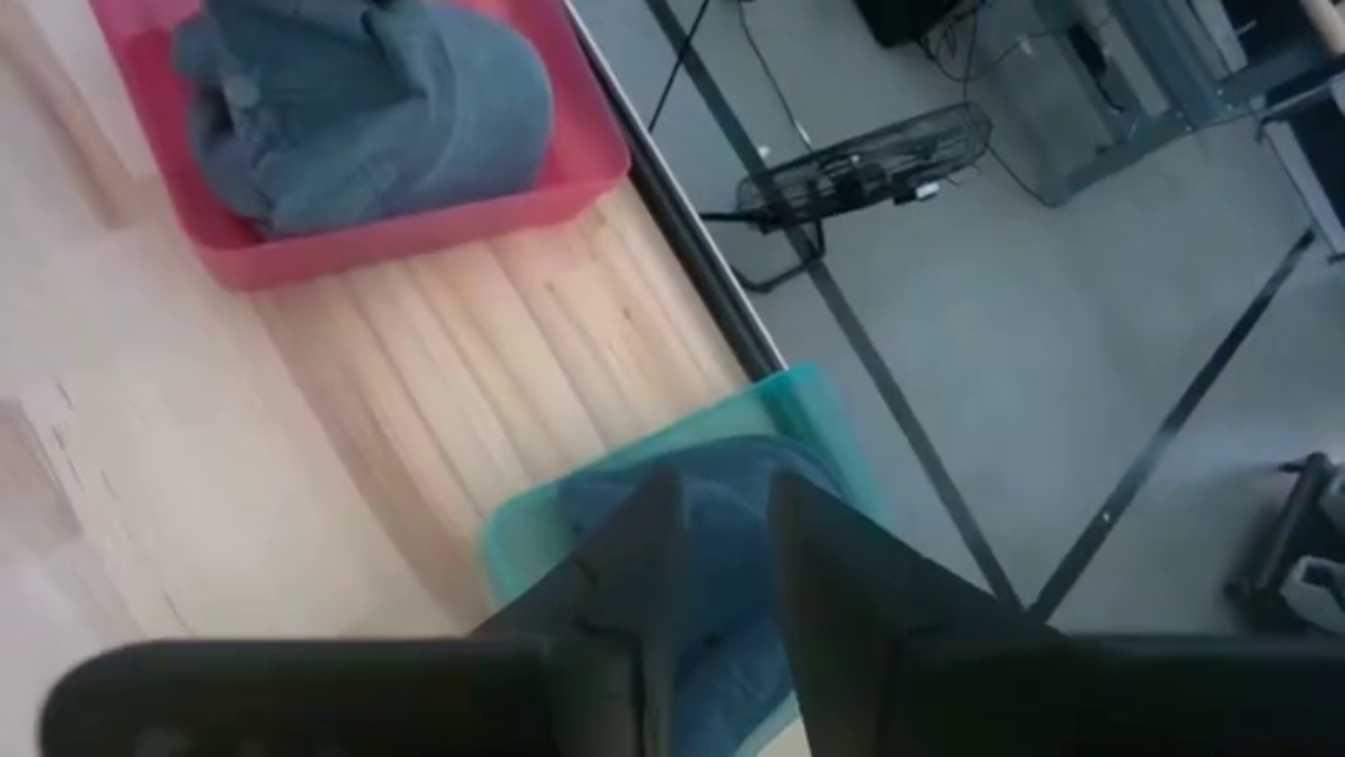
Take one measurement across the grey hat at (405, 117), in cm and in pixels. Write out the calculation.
Real span: about 20.0 cm
Opposite edges: (188, 117), (551, 117)
Span in pixels = 551 - 188 = 363 px
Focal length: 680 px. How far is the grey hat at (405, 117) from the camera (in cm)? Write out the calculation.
Depth = focal length * real span / span in pixels = 680 * 20.0 / 363 = 37.5 cm
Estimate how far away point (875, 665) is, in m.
0.069
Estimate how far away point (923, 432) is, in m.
1.822
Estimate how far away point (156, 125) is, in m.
0.377
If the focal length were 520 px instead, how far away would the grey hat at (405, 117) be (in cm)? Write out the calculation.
Depth = focal length * real span / span in pixels = 520 * 20.0 / 363 = 28.7 cm
